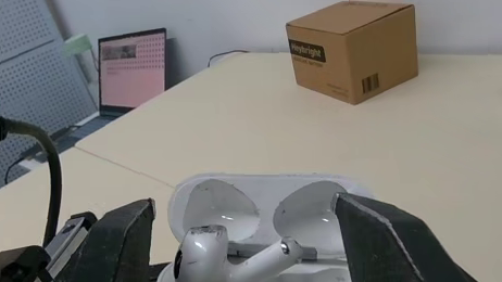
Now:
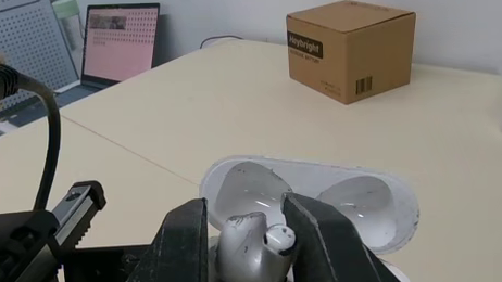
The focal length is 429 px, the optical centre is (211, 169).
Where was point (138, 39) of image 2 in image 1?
[149, 65]
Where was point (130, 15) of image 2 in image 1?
[139, 43]
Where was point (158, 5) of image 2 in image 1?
[164, 30]
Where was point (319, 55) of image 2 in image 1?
[322, 59]
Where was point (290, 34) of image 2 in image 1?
[292, 41]
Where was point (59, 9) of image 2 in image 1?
[72, 46]
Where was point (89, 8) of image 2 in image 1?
[100, 41]
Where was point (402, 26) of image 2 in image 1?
[401, 20]
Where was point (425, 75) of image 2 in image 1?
[433, 64]
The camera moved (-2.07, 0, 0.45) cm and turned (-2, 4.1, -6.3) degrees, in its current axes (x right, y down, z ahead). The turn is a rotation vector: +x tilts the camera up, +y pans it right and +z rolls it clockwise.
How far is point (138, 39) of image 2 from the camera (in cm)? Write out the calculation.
Match in image 1: (149, 65)
Lens distortion: small
Without the rotation = (149, 65) rotated by (2, -4.1, 6.3) degrees = (130, 40)
Parallax in x = 130 - 138 = -8 px, too small to triangulate
Depth ≈ 99.6 cm
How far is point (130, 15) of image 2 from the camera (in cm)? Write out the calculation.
Match in image 1: (139, 43)
Lens distortion: small
Without the rotation = (139, 43) rotated by (2, -4.1, 6.3) degrees = (122, 16)
Parallax in x = 122 - 130 = -8 px, too small to triangulate
Depth ≈ 100.6 cm
